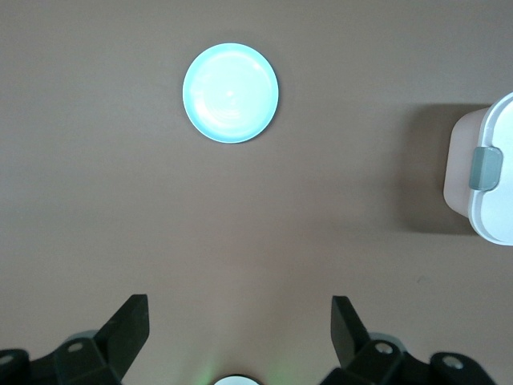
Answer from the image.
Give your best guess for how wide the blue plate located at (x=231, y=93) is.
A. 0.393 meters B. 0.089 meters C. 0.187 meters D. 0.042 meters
C
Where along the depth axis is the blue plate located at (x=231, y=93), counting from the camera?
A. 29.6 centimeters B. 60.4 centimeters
B
